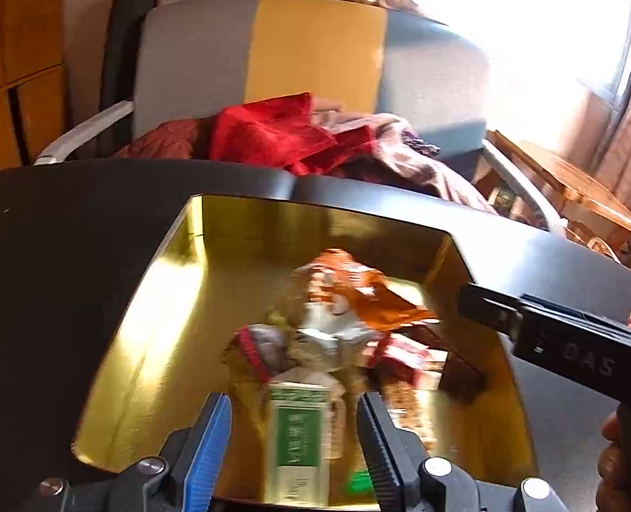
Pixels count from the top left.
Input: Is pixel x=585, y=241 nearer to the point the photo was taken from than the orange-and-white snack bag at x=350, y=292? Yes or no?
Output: No
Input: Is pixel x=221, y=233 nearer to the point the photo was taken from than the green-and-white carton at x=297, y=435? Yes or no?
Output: No
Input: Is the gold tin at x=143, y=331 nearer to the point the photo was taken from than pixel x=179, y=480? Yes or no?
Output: No
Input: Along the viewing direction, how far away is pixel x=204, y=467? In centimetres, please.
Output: 7.5
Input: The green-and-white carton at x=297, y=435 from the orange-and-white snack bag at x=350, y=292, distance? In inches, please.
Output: 3.9
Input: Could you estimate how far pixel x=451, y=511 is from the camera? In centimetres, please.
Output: 5.4
